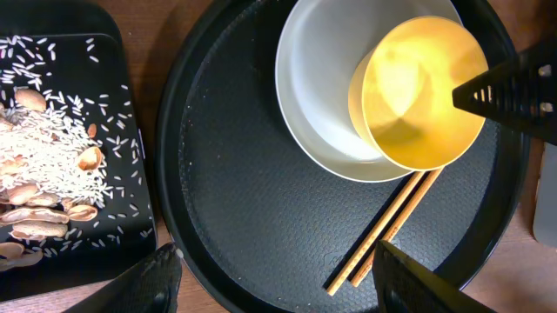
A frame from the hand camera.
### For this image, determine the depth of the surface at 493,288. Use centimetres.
Approximately 33.7 centimetres.

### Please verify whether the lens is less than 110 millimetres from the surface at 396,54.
No.

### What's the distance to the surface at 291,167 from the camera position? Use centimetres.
Approximately 25.6 centimetres.

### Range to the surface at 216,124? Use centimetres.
Approximately 23.6 centimetres.

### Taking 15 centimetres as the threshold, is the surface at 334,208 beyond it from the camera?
Yes.

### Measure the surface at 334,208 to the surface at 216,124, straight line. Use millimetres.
Approximately 135 millimetres.

